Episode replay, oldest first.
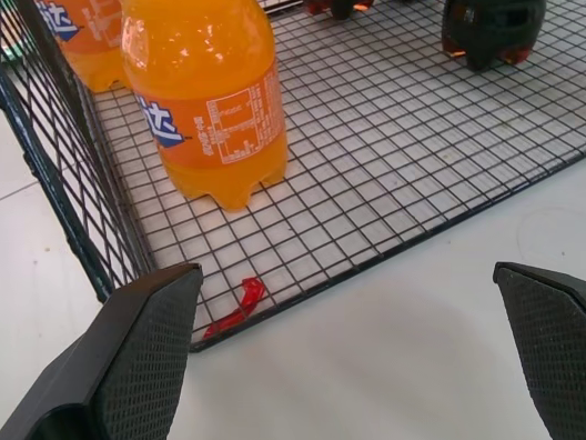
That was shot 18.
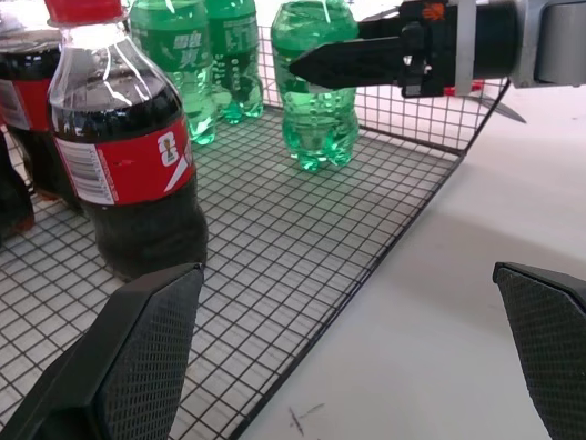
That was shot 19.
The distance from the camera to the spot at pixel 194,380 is 20.2 cm.
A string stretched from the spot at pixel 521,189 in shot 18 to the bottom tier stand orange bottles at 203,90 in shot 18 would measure 15.2 cm.
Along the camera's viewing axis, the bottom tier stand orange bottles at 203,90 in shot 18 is 17.2 cm out.
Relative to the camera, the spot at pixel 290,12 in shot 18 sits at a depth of 36.1 cm.
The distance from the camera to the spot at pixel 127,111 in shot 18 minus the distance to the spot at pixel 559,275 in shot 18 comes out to 20.5 cm.
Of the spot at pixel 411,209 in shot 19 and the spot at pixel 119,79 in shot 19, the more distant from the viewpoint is the spot at pixel 411,209 in shot 19.
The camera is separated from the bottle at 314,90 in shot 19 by 30.5 cm.
